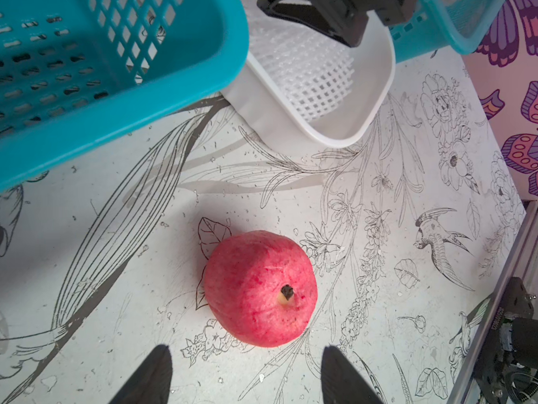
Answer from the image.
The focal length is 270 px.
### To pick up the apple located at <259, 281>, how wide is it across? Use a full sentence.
The real-world width of the apple located at <259, 281> is close to 75 millimeters.

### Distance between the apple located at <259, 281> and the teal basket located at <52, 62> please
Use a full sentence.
In the real scene, the apple located at <259, 281> and the teal basket located at <52, 62> are separated by 191 millimeters, point to point.

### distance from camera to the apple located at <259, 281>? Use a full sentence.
Looking through the camera, the apple located at <259, 281> is about 154 millimeters away.

